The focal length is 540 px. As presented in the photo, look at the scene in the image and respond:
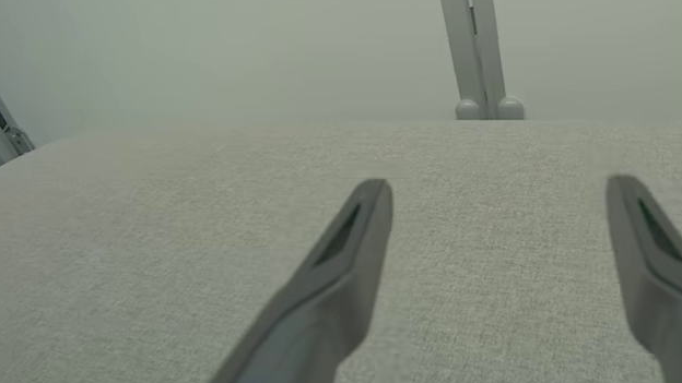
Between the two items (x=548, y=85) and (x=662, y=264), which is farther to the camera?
(x=548, y=85)

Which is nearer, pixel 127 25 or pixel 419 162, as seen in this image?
pixel 419 162

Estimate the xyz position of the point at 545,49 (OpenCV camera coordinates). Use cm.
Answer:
(28.4, -20.0, 71.1)

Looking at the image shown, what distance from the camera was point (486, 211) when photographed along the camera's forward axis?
1.102 ft

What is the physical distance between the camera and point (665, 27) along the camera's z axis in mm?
612

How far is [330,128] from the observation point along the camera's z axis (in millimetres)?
531

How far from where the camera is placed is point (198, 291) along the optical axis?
0.355 m

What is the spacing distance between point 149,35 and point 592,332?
97.2cm

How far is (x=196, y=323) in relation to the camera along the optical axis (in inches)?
13.11

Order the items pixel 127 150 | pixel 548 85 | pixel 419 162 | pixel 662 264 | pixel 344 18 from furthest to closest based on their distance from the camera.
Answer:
pixel 344 18
pixel 548 85
pixel 127 150
pixel 419 162
pixel 662 264

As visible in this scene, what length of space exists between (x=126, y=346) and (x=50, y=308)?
0.275 ft

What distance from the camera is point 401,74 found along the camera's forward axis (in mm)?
842

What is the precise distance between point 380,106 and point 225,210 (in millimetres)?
510

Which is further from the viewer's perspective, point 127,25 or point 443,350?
point 127,25

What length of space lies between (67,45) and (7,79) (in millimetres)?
222

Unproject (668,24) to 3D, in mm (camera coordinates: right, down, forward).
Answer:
(415, -214, 608)

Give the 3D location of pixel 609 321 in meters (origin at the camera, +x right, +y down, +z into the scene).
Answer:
(0.125, 0.063, 0.239)

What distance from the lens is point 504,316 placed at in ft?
0.860

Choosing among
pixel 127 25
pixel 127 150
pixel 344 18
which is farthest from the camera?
pixel 127 25

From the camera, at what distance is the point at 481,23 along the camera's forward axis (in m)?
0.737

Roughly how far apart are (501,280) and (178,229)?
0.244 metres

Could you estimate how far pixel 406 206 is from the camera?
36.5 cm

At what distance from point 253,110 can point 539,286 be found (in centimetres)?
81.2
